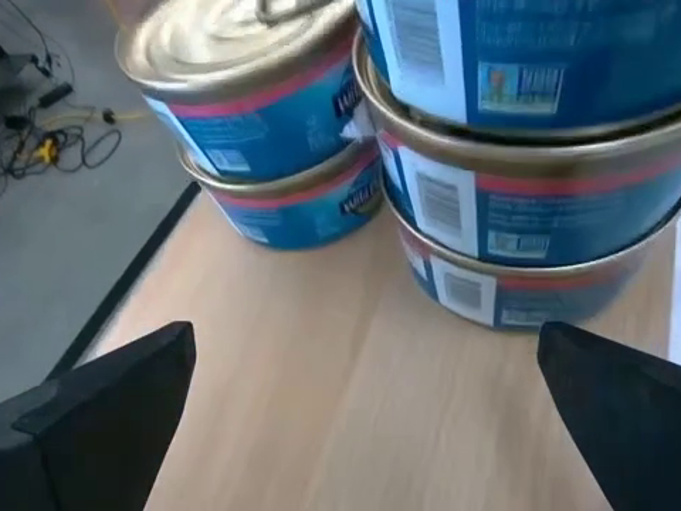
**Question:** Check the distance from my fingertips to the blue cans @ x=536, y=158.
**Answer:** 5.4 cm

